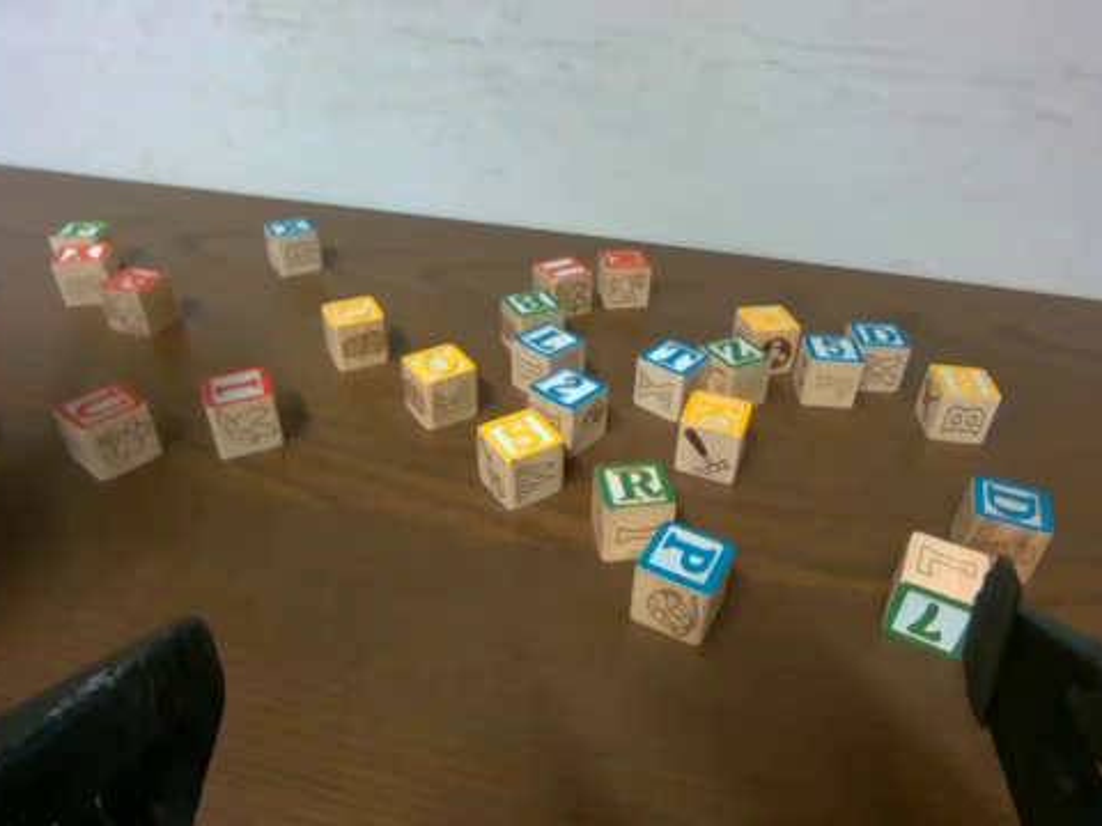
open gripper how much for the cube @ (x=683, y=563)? 3.3 cm
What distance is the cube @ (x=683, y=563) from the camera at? 27.8 cm
